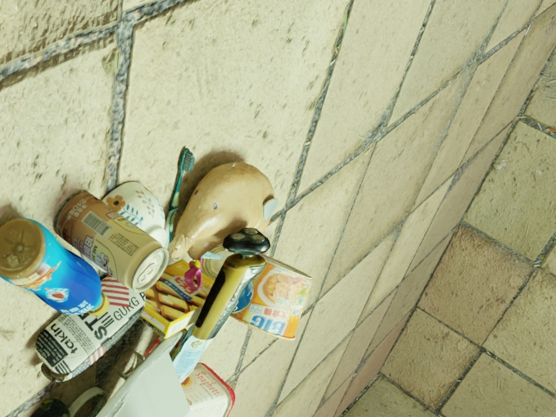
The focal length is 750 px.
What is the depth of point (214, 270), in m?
1.149
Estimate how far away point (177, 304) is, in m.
1.034
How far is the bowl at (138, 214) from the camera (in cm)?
88.1
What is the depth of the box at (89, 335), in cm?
95.2
